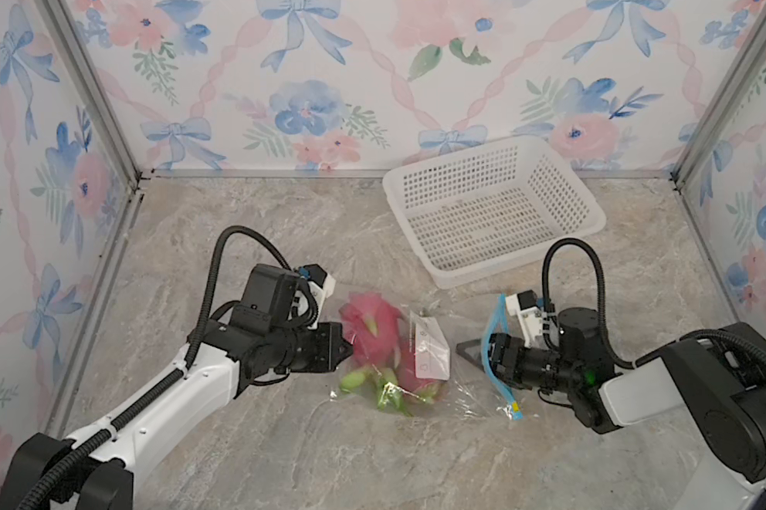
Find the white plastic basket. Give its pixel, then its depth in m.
(482, 213), 1.156 m
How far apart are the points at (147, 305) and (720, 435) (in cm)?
88.0
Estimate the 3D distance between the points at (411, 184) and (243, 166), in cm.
38.5
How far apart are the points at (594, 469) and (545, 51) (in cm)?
70.6
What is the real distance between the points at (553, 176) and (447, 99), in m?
0.25
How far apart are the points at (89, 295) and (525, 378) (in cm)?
80.6
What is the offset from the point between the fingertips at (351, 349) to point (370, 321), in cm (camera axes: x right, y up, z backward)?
2.7, 3.9, -2.2
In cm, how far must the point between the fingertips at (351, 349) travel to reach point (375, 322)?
5.9
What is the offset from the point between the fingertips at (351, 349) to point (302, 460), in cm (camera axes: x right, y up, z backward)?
-7.3, -16.4, -0.2
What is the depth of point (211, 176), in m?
1.23
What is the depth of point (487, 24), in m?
1.00
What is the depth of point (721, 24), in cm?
99.4
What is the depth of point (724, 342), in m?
0.58
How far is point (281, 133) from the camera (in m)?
1.18
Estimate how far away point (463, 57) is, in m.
1.05
